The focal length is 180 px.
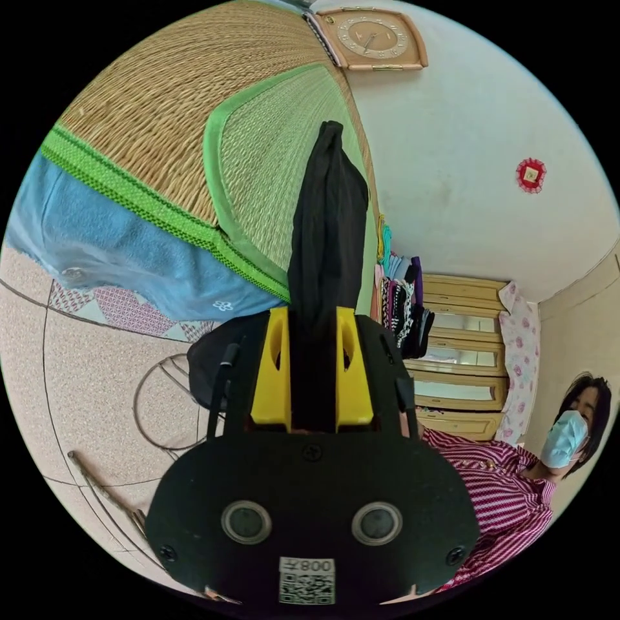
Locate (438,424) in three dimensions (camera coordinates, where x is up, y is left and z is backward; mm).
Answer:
(-1650, -1930, -2058)

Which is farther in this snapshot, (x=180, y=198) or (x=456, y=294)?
(x=456, y=294)

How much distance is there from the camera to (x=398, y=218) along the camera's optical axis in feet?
6.26

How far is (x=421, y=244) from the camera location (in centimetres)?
218.4

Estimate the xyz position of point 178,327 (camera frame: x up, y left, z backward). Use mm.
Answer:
(-63, 743, -841)

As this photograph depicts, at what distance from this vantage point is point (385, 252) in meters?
1.83

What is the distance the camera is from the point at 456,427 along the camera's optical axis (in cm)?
192.6

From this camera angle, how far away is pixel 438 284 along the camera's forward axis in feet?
8.29

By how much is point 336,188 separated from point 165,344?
40.99 inches

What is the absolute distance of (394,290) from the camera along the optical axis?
1508mm

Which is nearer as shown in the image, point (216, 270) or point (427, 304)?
point (216, 270)

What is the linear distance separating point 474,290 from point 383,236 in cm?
195.6

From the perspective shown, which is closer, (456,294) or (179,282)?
(179,282)

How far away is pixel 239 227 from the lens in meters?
0.17

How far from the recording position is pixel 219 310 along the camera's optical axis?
28.4 cm

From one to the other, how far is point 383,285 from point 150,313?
1.72 metres

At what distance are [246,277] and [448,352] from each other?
3.25 metres

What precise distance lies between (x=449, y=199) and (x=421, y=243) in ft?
2.77

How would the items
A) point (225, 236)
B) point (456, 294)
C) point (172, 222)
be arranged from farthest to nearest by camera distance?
point (456, 294), point (225, 236), point (172, 222)

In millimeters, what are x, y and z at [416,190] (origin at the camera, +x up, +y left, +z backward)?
(1319, -1088, -1432)

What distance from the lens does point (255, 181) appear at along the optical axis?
190 millimetres

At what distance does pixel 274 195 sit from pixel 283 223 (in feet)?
0.15

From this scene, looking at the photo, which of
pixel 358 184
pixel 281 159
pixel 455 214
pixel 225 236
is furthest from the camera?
pixel 455 214
